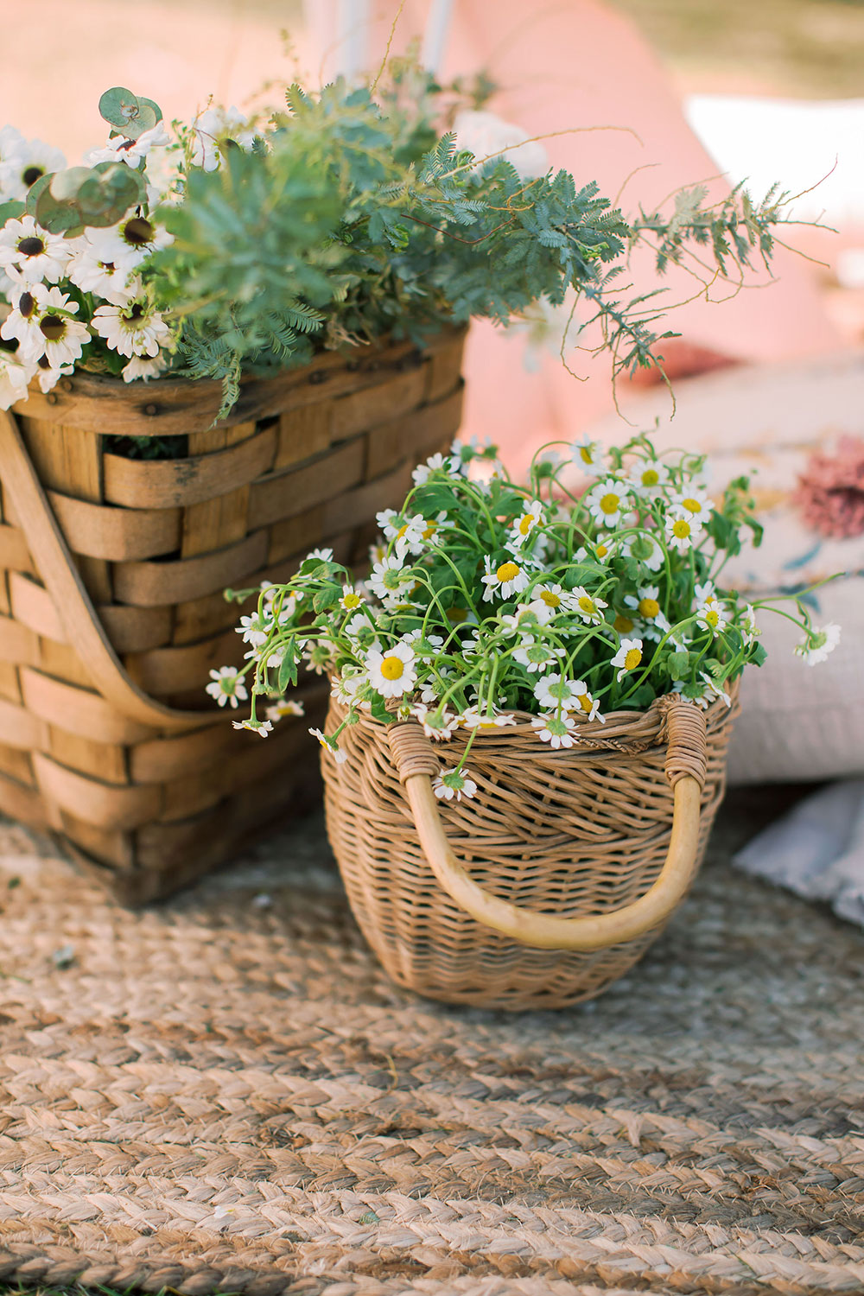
- Before the grasp: does the woven rattan basket at (524, 850) fit within a 20 centimetres grip aperture?
= Yes.
- Estimate the distance from the camera to the basket full of daisies at (522, 710). Measure in centimeters. Leave out the unit.
= 58.6
- What would you say the width of the basket full of daisies at (522, 710) is? Measure in centimeters. Leave out the unit.
= 22.0
- How long would a straight line from the woven rattan basket at (524, 850) to the basket full of daisies at (522, 710) be? Measure in centimeters. Leave out the unit.
= 6.1
- How far from the camera would you say the bouquet of white flowers at (519, 601) is? Measure in centimeters. Leave out the unit.
= 56.8
